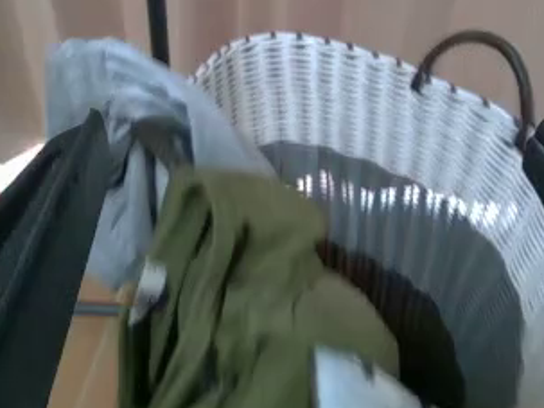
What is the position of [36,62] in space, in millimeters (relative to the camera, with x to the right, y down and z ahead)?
(-402, -243, 989)

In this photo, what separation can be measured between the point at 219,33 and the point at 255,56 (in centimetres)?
27.3

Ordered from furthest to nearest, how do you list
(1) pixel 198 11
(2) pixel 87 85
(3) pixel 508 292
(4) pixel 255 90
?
(1) pixel 198 11 > (4) pixel 255 90 > (3) pixel 508 292 > (2) pixel 87 85

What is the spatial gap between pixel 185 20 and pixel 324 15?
22.5cm

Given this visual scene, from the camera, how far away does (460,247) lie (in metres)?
0.628

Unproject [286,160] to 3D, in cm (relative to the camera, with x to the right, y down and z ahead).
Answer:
(1.8, -5.6, 74.8)

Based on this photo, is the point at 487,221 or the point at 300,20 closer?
the point at 487,221

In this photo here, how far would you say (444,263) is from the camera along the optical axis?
0.660m

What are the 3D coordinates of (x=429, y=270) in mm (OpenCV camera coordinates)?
(182, 76, 680)

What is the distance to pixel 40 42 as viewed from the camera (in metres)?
0.960

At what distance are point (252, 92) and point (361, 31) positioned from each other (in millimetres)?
337

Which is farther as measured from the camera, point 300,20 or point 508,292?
point 300,20

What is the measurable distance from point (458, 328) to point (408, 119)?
0.788 ft

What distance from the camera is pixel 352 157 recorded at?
2.335ft

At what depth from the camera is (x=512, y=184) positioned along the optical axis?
21.28 inches

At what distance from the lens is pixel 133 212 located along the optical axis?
0.486 metres

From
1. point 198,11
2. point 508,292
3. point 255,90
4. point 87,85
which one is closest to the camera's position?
point 87,85

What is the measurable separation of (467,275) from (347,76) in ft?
0.842

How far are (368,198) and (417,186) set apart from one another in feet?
0.256

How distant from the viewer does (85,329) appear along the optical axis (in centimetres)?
84.7

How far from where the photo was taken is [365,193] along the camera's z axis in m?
0.723

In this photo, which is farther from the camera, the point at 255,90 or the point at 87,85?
the point at 255,90

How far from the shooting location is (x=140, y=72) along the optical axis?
45.5 cm
